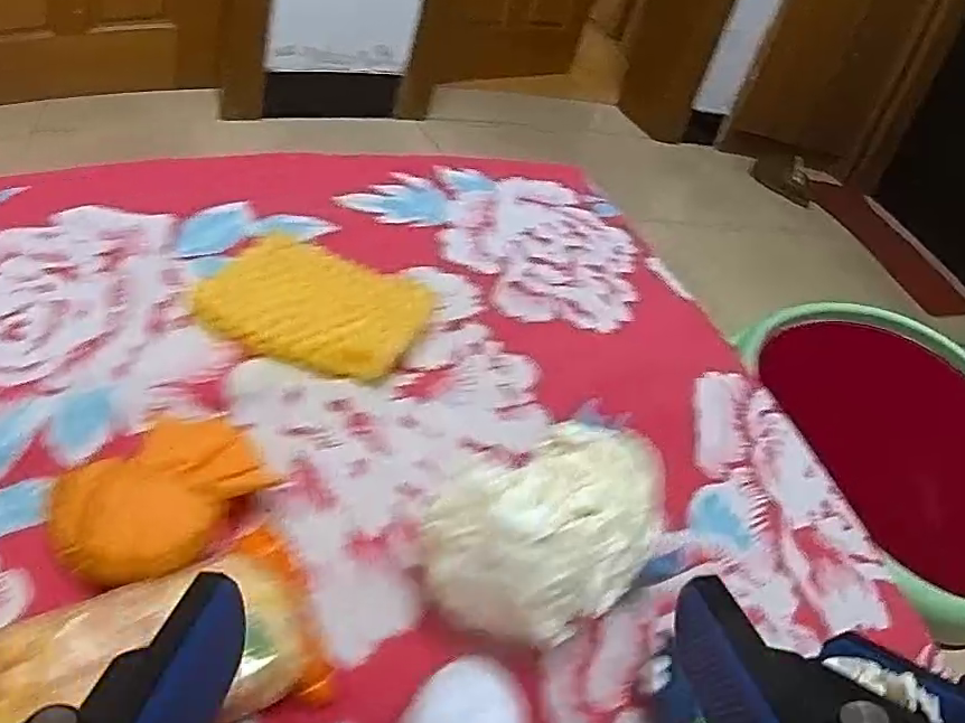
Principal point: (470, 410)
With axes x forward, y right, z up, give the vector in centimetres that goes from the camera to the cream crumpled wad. (15.8, 1.8, -3.1)
